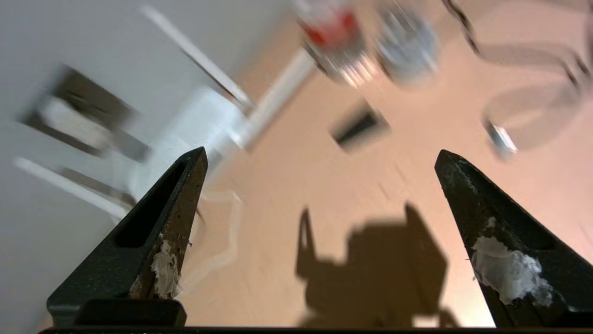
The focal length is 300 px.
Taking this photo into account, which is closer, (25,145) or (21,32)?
(21,32)

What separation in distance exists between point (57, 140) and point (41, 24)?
0.135 m

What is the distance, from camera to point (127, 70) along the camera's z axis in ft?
1.293

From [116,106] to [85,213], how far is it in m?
0.173

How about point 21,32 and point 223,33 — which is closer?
point 21,32

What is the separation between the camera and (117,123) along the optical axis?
418mm

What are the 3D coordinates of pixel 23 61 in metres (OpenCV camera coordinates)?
(-0.302, -0.121, 0.330)

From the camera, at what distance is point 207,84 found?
0.476 m

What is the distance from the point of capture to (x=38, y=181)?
0.391 m

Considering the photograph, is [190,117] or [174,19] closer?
[174,19]

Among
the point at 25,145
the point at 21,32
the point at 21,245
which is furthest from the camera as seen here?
the point at 21,245

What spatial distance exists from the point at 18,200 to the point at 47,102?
0.137 m

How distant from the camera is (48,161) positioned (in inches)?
15.20

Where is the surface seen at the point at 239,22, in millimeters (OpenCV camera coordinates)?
(-89, -228, 461)

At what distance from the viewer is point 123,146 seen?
0.437m

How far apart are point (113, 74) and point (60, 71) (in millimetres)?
55

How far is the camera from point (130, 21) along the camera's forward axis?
0.371 m

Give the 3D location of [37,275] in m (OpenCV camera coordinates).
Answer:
(-0.385, 0.154, 0.442)

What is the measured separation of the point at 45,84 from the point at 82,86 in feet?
0.117

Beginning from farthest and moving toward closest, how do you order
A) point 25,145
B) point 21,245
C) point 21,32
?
point 21,245, point 25,145, point 21,32

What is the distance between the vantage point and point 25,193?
386 mm

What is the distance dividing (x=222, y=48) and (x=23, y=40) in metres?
0.232

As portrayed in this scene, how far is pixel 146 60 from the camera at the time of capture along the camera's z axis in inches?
15.88
